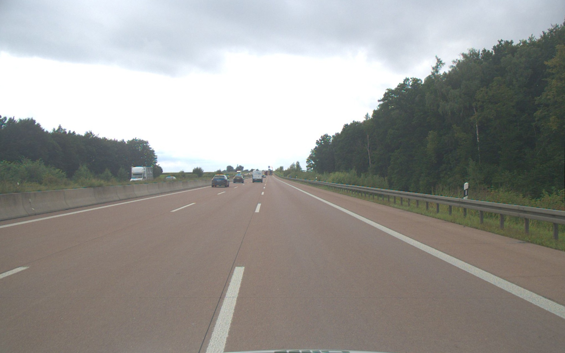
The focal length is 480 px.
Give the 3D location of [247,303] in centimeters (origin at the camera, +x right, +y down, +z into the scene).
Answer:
(-47, 148, 567)

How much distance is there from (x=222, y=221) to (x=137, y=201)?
12.2 meters

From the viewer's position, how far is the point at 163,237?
457 inches

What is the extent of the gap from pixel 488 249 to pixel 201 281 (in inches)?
247

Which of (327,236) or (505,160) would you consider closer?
(327,236)

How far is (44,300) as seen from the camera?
5.73 m

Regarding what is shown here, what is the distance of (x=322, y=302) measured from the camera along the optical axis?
580 cm

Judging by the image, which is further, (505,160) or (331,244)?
(505,160)

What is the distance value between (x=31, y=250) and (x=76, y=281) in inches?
133

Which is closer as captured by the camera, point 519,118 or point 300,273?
point 300,273

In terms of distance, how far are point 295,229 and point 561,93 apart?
5220 cm

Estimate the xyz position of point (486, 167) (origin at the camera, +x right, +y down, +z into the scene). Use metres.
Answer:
(31.97, -1.00, 76.09)

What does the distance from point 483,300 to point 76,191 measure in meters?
19.7

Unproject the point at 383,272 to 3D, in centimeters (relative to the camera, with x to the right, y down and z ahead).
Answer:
(154, 151, 758)

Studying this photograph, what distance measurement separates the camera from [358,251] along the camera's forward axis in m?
9.56

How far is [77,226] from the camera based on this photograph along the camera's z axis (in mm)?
13999

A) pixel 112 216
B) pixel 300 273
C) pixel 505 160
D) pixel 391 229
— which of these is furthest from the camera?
pixel 505 160

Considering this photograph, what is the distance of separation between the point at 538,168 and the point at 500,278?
66624 millimetres

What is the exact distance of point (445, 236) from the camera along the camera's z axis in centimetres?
1224

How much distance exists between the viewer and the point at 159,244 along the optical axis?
413 inches

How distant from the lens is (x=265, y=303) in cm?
570

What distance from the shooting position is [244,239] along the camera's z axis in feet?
37.4

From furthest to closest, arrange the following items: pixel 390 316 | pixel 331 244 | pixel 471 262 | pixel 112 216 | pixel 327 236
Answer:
1. pixel 112 216
2. pixel 327 236
3. pixel 331 244
4. pixel 471 262
5. pixel 390 316
